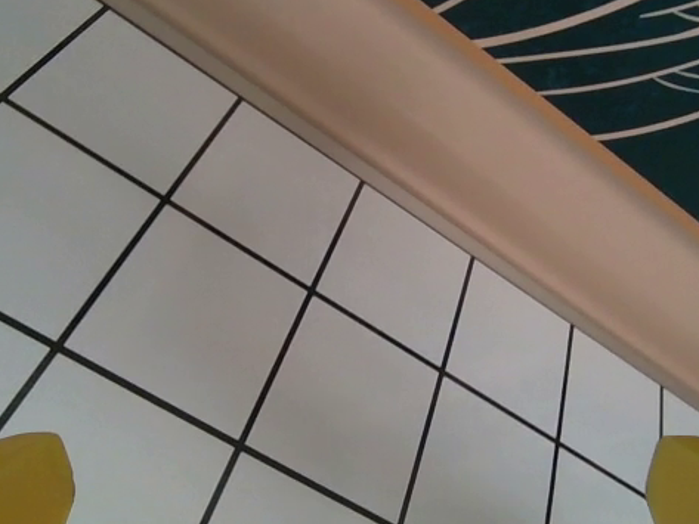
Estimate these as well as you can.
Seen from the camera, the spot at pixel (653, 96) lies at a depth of 332 mm.
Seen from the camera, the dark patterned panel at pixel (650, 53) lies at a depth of 315 mm.
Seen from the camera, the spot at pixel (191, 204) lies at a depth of 338 mm.
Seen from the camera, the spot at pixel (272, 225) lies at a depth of 359 mm.
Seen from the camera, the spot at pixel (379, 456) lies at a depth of 329 mm.
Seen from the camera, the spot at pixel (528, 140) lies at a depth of 384 mm.
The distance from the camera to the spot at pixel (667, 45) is 309 mm.
